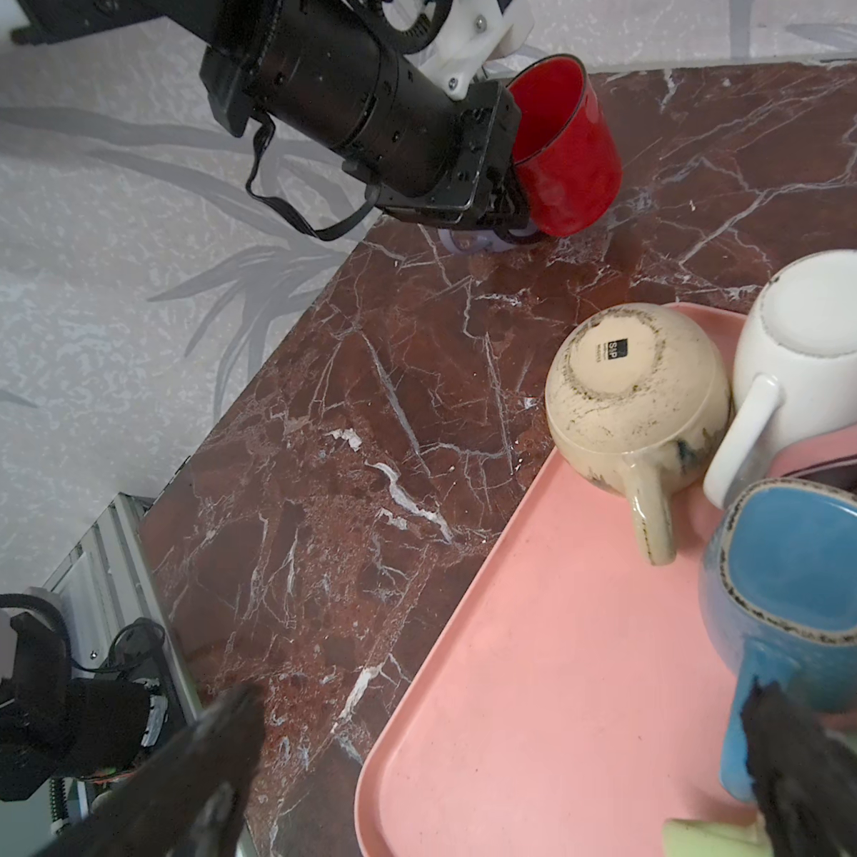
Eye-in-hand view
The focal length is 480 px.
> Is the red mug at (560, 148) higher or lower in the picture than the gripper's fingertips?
higher
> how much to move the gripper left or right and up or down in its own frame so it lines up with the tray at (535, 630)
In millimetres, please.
right: 26 millimetres and down: 149 millimetres
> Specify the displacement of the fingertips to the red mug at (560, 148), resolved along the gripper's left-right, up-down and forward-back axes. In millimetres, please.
right: 47 millimetres, up: 101 millimetres and forward: 309 millimetres
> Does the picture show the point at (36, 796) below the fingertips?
yes
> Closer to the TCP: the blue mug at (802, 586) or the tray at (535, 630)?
the blue mug
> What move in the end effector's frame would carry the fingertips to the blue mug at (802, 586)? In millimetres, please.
right: 102 millimetres, down: 26 millimetres and forward: 58 millimetres
